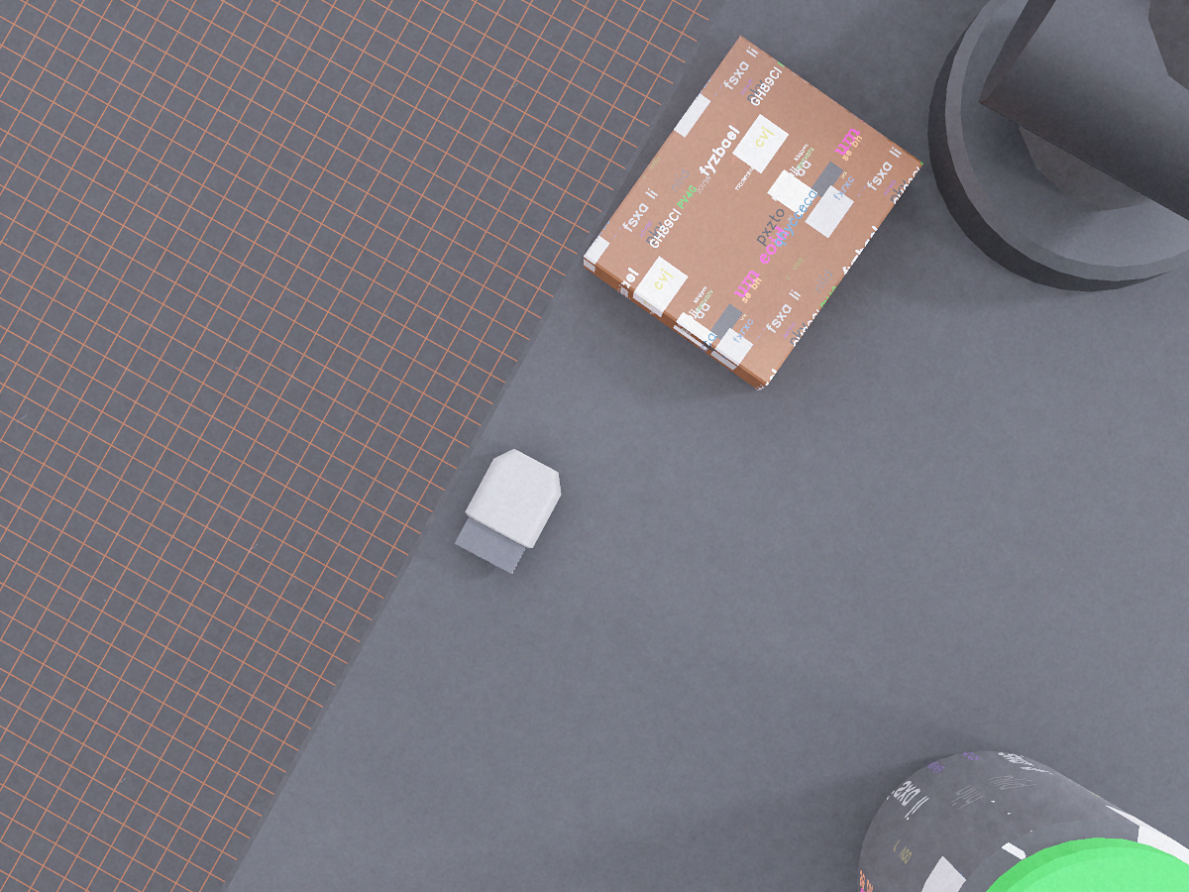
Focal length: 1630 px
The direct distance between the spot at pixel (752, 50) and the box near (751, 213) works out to 5 cm.
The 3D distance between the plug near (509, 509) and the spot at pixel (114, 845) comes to 90 cm.
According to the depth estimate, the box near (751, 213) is 52 cm from the camera.
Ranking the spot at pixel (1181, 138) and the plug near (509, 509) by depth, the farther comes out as the plug near (509, 509).
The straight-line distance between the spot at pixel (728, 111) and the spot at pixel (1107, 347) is 15 cm.
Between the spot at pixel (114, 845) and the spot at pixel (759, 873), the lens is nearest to the spot at pixel (759, 873).
